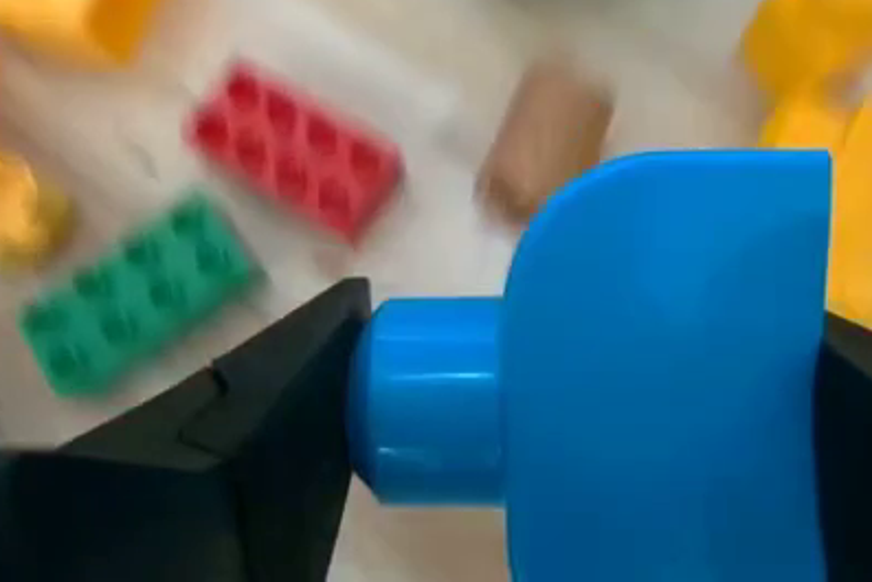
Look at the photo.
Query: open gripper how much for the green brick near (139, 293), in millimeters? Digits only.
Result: 33
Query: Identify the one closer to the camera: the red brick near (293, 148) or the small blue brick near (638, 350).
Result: small blue brick
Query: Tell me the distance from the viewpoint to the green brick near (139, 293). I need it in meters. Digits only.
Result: 0.212
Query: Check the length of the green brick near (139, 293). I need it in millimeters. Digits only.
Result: 66
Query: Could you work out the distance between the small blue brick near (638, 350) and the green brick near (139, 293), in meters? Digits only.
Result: 0.179
